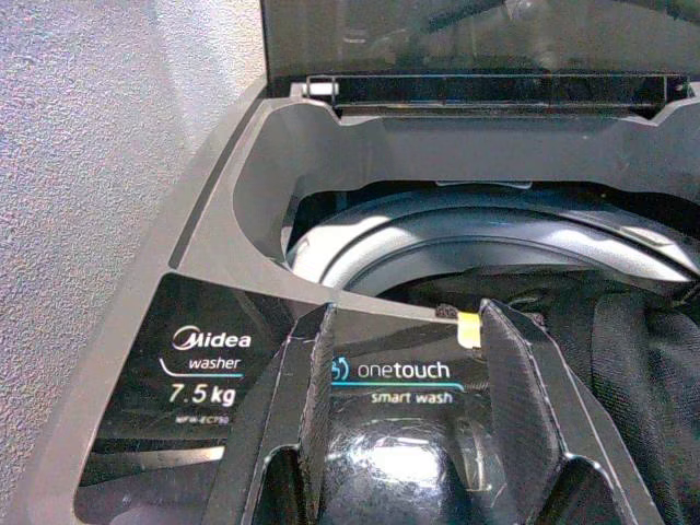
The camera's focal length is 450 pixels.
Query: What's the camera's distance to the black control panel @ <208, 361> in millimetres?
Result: ~154 mm
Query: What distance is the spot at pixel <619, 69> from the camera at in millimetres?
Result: ~396 mm
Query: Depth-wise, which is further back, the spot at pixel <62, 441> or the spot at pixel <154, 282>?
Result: The spot at pixel <154, 282>
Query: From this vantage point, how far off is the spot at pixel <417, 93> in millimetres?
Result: ~400 mm
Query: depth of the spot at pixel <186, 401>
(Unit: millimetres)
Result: ~141 mm
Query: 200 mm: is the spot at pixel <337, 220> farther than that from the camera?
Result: Yes
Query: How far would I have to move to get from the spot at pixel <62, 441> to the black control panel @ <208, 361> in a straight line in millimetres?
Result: ~47 mm
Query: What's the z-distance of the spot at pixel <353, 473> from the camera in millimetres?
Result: ~129 mm
